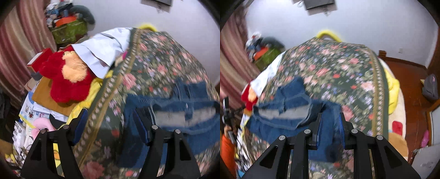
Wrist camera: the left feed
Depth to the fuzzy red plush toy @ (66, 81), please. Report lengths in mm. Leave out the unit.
279
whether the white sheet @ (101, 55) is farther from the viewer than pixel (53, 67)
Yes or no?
yes
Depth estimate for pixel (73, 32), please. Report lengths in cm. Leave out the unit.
91.8
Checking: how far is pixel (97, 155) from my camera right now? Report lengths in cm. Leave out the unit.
14.3
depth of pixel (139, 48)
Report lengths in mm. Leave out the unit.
371
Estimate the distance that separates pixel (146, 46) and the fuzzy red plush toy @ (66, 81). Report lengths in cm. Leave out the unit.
41.4
